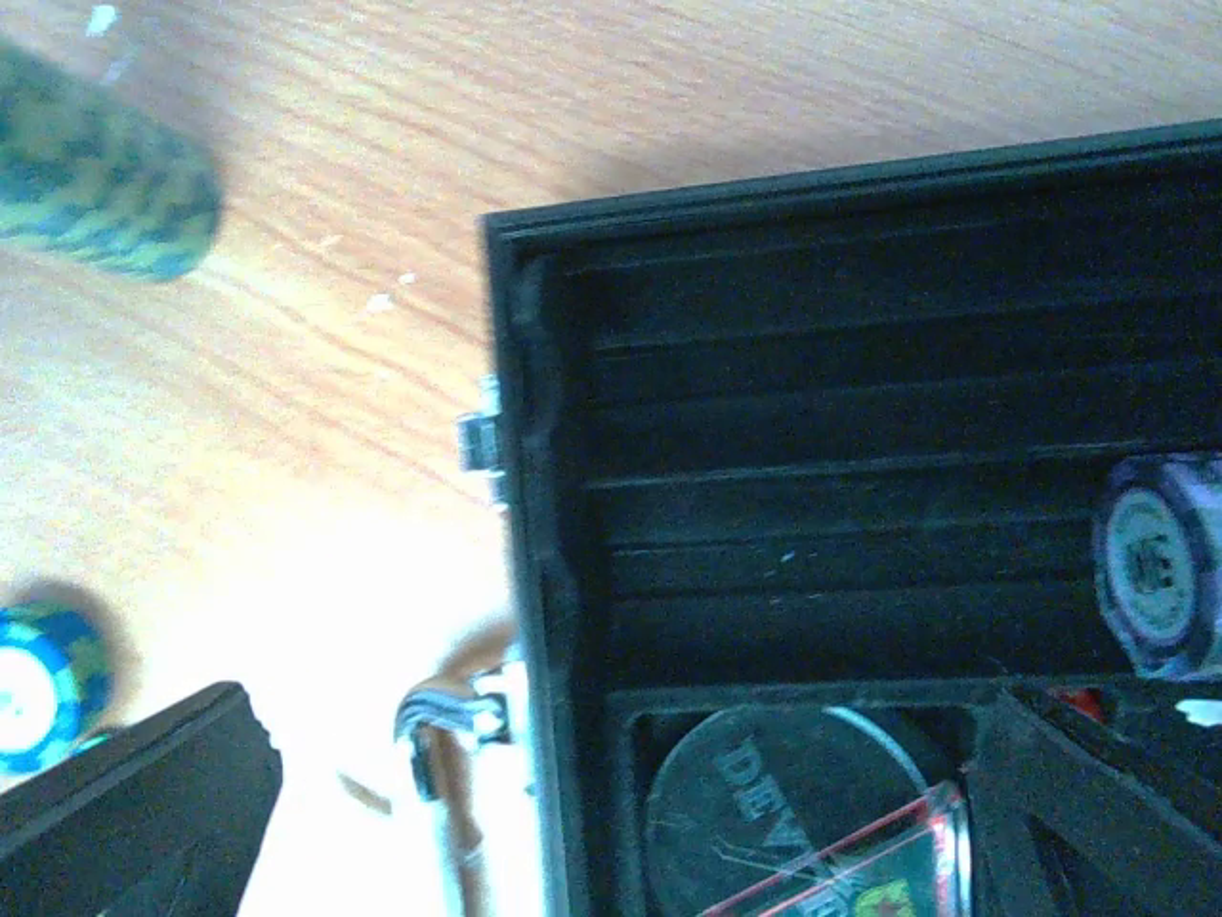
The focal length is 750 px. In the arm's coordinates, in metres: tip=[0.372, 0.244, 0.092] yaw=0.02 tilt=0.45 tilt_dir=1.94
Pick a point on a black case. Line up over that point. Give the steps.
Black case: at (821, 415)
Spot straight below the gripper: (674, 602)
Offset right in the picture ≈ 0.031 m
Offset up in the picture ≈ 0.041 m
Picture right, in the arm's axes = (cos(yaw), sin(yaw)) = (cos(0.02), sin(0.02)) = (1.000, 0.020)
Picture up, in the arm's axes = (-sin(yaw), cos(yaw)) = (-0.020, 1.000)
Move = offset right * picture right + offset up * picture up = 0.031 * (1.000, 0.020) + 0.041 * (-0.020, 1.000) = (0.030, 0.042) m
Goal = tip + move = (0.372, 0.244) + (0.030, 0.042) = (0.402, 0.286) m
Distance to move = sqrt(0.030^2 + 0.042^2) = 0.052 m
Lined up to begin with (within 0.02 m)? 0.052 >= 0.02, so no
